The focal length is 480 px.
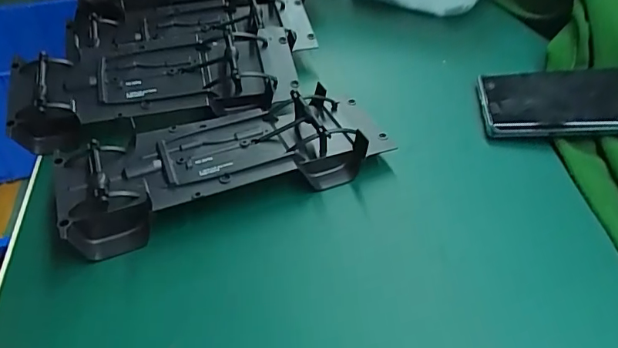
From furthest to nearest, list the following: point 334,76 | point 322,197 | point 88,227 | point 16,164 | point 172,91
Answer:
point 16,164, point 334,76, point 172,91, point 322,197, point 88,227

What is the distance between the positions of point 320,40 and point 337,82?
0.210 feet

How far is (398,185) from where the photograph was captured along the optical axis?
0.295m

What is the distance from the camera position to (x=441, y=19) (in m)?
0.427

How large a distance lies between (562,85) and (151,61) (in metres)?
0.276

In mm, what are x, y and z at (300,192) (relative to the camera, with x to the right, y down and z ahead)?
(-5, 11, 279)

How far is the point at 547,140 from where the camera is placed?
0.295 meters

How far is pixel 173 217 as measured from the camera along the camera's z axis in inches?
10.02

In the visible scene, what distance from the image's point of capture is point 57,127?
1.016 ft

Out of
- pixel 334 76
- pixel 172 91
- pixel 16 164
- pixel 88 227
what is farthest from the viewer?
pixel 16 164

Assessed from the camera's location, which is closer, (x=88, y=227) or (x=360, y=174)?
(x=88, y=227)

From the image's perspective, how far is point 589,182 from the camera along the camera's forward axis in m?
0.279

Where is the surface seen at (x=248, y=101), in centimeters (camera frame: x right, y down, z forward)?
(-4.2, -5.1, 33.2)

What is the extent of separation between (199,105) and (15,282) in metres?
0.148

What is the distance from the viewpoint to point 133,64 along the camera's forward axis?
0.324m

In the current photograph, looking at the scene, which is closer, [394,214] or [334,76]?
[394,214]

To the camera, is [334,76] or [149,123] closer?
[149,123]

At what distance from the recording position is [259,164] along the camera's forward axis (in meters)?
0.277

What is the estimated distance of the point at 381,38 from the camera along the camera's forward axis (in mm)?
452

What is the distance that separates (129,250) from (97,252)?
1.6cm

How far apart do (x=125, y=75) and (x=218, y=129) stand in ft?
0.267

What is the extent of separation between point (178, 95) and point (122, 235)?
107 millimetres

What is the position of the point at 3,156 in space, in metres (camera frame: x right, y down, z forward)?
(-0.796, -0.045, 1.243)
